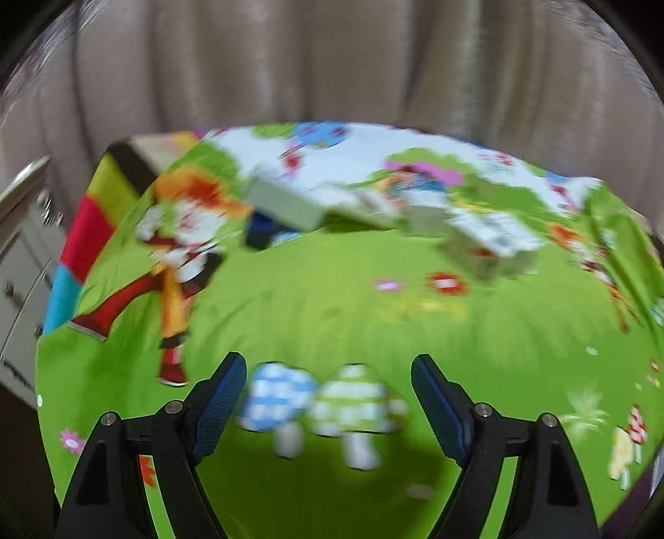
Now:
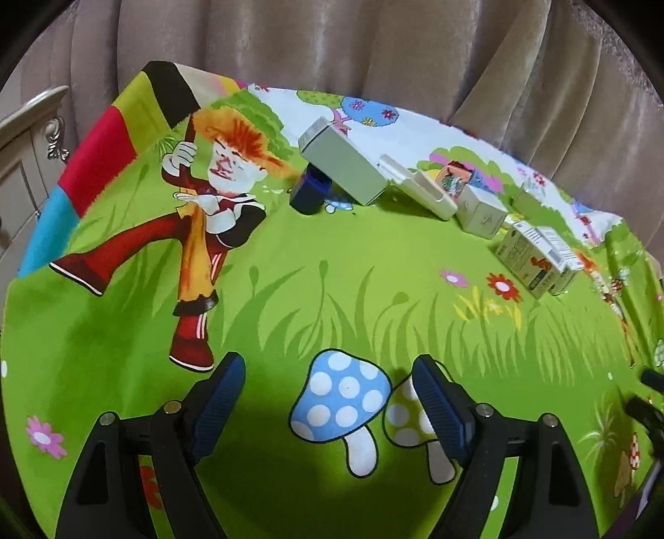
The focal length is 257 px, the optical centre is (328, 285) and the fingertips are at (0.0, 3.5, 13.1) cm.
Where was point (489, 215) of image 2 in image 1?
[431, 216]
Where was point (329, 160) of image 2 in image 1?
[267, 204]
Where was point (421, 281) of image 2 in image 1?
[355, 294]
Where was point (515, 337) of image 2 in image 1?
[458, 331]
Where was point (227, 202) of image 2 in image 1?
[191, 254]
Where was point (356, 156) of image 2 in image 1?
[289, 196]
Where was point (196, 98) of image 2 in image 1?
[156, 165]
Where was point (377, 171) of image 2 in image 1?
[312, 204]
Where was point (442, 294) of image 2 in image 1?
[374, 303]
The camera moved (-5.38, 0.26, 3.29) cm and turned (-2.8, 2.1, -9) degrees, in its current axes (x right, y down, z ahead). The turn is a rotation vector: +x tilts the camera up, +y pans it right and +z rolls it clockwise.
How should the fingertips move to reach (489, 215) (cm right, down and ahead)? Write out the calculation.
Match in image 1: (431, 216)
Lens distortion: too large to triangulate
Depth ≈ 21.9 cm
Right of the camera ≈ 16.6 cm
Down from the camera ≈ -7.2 cm
Offset = (right, down, depth) − fingertips = (16.6, -7.2, 21.9) − (0.0, 3.5, 13.1) = (16.6, -10.7, 8.8) cm
Between the fingers? no
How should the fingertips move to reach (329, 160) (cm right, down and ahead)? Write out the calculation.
Match in image 1: (267, 204)
Lens distortion: small
Corrected for the turn = (267, 204) rotated by (2.8, -2.1, 9) degrees = (271, 180)
Shift in x = 271 − 329 = -58 px
Pixels from centre = 271 − 328 = -57 px
Depth = (focal length × move right − pixels from centre × move ahead) / shift = (257 × (-5.38) − (-57) × 3.29) / (-58) = (-1382.66 − (-187.53)) / (-58) = -1195.13 / (-58) = 20.6 cm
Right of the camera ≈ 0.1 cm
Down from the camera ≈ -11.0 cm
Offset = (right, down, depth) − fingertips = (0.1, -11.0, 20.6) − (0.0, 3.5, 13.1) = (0.1, -14.5, 7.5) cm
Between the fingers? no
